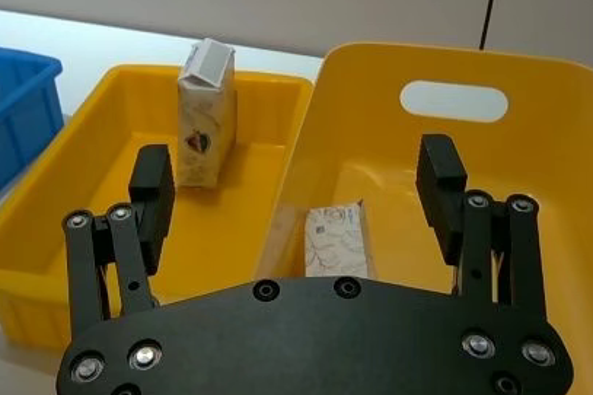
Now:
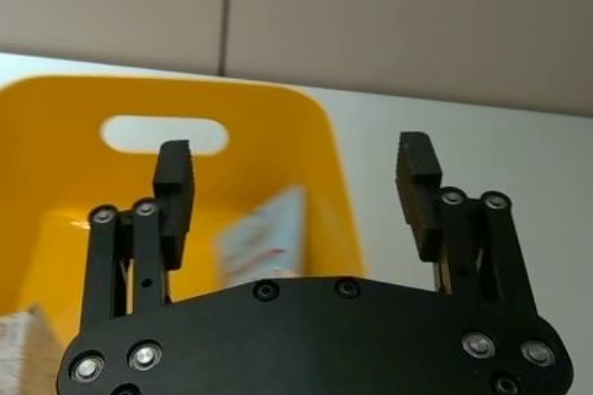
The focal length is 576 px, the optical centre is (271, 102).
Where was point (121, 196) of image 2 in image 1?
[405, 155]
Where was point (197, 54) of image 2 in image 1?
hidden
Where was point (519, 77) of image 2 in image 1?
out of view
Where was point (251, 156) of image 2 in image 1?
[526, 127]
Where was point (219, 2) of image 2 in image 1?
[484, 9]
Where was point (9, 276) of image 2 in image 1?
[322, 200]
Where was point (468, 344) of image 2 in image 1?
on the gripper
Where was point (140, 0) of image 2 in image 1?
[412, 8]
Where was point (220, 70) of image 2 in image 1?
hidden
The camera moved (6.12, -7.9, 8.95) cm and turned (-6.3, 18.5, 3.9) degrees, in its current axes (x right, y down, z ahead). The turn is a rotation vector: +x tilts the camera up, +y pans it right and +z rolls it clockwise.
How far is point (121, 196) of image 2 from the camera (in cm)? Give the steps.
Same point in image 1: (405, 155)
Lens distortion: small
With the camera's turn undone = (405, 155) rotated by (6.3, -18.5, -3.9) degrees = (217, 88)
Disparity in y = 88 - 196 = -108 px
Pixels from centre = 88 - 102 = -14 px
Depth = (focal length × move down - pixels from centre × move ahead) / disparity = (576 × (-7.9) - (-14) × 8.95) / (-108) = (-4550.4 - (-125.3)) / (-108) = -4425.1 / (-108) = 41.0 cm
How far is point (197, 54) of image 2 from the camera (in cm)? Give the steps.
Same point in image 1: hidden, so can't triangulate
Depth ≈ 56.3 cm
